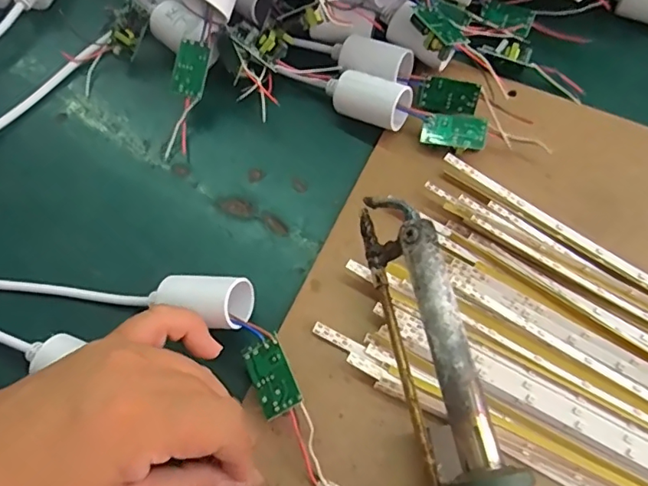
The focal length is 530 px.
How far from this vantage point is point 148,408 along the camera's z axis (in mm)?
190

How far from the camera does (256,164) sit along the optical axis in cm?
33.5

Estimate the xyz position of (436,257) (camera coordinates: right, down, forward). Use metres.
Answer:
(0.039, 0.005, 0.182)

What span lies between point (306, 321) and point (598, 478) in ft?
0.521

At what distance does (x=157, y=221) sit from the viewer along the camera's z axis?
0.320 meters

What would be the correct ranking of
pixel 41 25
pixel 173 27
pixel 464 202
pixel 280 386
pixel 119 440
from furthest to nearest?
pixel 41 25
pixel 173 27
pixel 464 202
pixel 280 386
pixel 119 440

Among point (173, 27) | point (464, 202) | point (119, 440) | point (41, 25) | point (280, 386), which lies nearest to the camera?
point (119, 440)

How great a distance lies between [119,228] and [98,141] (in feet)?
0.215

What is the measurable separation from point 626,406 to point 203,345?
0.678 feet

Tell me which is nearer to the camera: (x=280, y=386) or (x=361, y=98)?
(x=280, y=386)

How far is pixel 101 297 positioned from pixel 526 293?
0.233 metres

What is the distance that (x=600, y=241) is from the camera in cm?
30.3

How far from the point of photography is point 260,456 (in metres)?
0.257

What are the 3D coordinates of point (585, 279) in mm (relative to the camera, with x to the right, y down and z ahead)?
(140, 20, 283)

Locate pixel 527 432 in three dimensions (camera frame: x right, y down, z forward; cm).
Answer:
(9.9, 9.2, 25.6)

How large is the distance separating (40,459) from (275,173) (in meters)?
0.205

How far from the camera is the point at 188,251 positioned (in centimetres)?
31.1

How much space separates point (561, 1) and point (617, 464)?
29.9 centimetres

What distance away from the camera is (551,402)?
0.841 ft

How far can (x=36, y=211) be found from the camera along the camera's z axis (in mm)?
319

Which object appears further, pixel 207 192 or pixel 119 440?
pixel 207 192

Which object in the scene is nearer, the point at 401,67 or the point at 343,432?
the point at 343,432

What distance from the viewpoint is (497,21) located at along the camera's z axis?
0.362m
